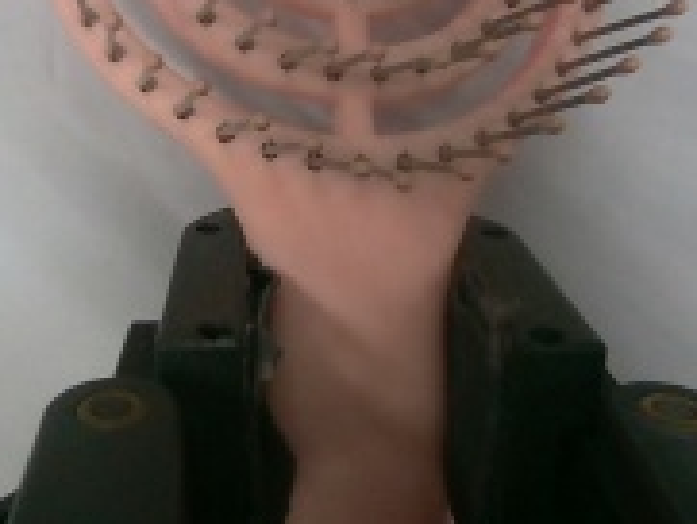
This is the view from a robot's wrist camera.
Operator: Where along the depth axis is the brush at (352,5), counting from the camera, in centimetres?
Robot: 8.2 cm.
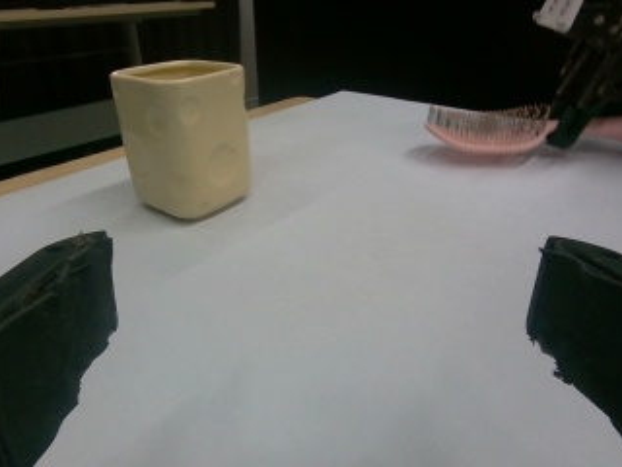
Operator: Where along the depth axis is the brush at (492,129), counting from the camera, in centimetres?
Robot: 45.0 cm.
